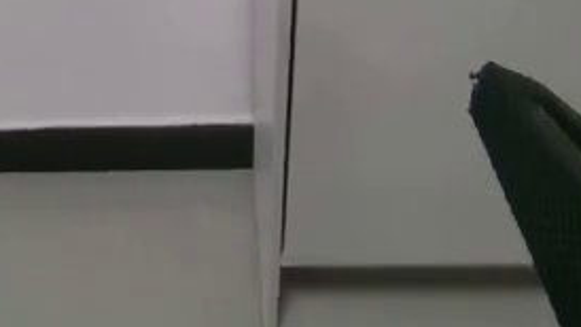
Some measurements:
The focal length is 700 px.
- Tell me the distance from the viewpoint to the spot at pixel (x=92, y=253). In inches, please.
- Somewhere near 26.3 inches.
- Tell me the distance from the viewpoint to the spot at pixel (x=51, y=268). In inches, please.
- Somewhere near 25.7 inches.
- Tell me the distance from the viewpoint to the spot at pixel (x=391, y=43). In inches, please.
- Somewhere near 15.9 inches.
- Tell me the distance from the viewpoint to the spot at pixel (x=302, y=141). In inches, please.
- Somewhere near 17.6 inches.
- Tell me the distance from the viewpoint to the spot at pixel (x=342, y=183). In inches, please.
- Somewhere near 18.8 inches.
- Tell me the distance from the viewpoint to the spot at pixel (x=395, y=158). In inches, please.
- Somewhere near 18.4 inches.
